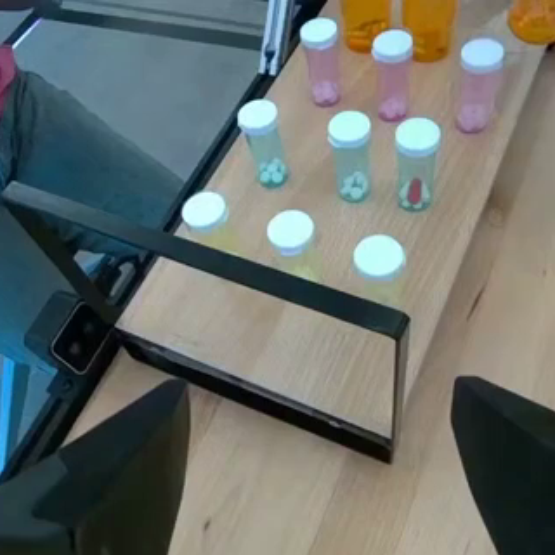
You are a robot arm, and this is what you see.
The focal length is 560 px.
How close are the fingertips to the small pink medicine bottle seen at (483, 51), distance-wise?
About 33.8 centimeters straight-line.
How close are the fingertips to the orange bottle seen at (432, 37), distance-wise?
About 41.8 centimeters straight-line.
